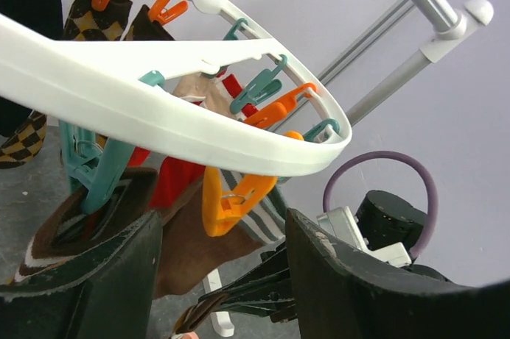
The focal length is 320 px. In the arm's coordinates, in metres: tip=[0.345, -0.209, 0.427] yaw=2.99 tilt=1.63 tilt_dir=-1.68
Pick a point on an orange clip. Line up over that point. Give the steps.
Orange clip: at (227, 205)
Where the gripper would land: (222, 217)
Error right in the image ≈ 0.014 m
Error up in the image ≈ 0.025 m
Image right, in the arm's axes = (cos(yaw), sin(yaw)) = (cos(2.99), sin(2.99)) = (-0.989, 0.151)
Image up, in the arm's axes = (-sin(yaw), cos(yaw)) = (-0.151, -0.989)
Move = error right × image right + error up × image up = 0.014 × (-0.989, 0.151) + 0.025 × (-0.151, -0.989) = (-0.018, -0.023) m
Target = tip + move = (0.345, -0.209) + (-0.018, -0.023) = (0.327, -0.232) m
Distance to move = √((-0.018)² + (-0.023)²) = 0.029 m
Lined up before moving (within 0.02 m)? 0.029 ≥ 0.02, so no
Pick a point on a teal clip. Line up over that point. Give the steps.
Teal clip: at (264, 86)
Where the gripper would land: (222, 217)
Error right in the image ≈ 0.058 m
Error up in the image ≈ 0.195 m
Image right, in the arm's axes = (cos(yaw), sin(yaw)) = (cos(2.99), sin(2.99)) = (-0.989, 0.151)
Image up, in the arm's axes = (-sin(yaw), cos(yaw)) = (-0.151, -0.989)
Move = error right × image right + error up × image up = 0.058 × (-0.989, 0.151) + 0.195 × (-0.151, -0.989) = (-0.087, -0.184) m
Target = tip + move = (0.345, -0.209) + (-0.087, -0.184) = (0.258, -0.393) m
Distance to move = √((-0.087)² + (-0.184)²) = 0.204 m
Lined up before moving (within 0.02 m)? 0.204 ≥ 0.02, so no
